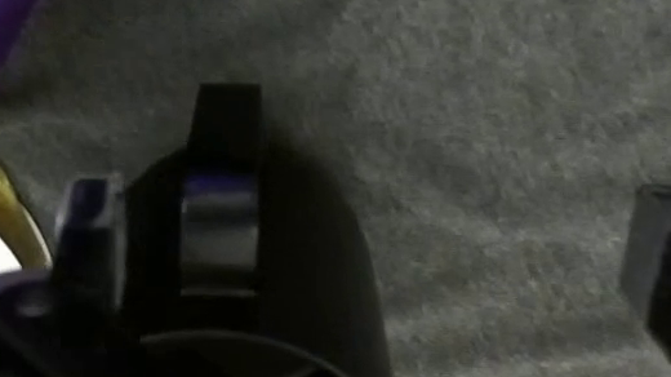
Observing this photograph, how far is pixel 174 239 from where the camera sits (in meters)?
0.202

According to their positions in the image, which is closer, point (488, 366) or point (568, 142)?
point (568, 142)

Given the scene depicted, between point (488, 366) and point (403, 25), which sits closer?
point (403, 25)

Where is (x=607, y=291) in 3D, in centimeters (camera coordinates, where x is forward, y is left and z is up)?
(31.3, -8.3, -3.1)

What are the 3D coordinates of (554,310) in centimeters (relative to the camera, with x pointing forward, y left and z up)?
(31.5, -6.8, -3.8)

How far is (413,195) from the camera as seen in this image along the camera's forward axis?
0.961 ft

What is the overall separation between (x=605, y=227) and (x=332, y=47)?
102 mm

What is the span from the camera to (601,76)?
0.277 metres

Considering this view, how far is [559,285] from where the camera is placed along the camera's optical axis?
0.311 meters

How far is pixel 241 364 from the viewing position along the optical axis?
0.625 feet

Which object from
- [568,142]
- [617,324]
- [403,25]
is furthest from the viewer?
[617,324]

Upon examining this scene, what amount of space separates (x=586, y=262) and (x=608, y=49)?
7.0cm

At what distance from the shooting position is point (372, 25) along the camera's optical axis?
0.266 meters

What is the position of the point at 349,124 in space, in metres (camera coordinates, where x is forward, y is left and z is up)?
(0.281, -0.004, 0.019)

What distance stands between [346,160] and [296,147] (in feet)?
0.051

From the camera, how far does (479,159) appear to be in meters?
0.288

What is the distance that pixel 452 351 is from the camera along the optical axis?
1.055ft

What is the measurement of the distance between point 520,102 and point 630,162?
38 mm

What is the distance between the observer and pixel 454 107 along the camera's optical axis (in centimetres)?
28.0

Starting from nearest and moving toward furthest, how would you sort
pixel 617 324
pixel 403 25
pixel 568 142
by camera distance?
pixel 403 25
pixel 568 142
pixel 617 324

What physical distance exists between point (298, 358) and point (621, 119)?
0.450 feet

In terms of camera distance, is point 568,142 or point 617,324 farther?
point 617,324

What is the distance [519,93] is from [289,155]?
68mm
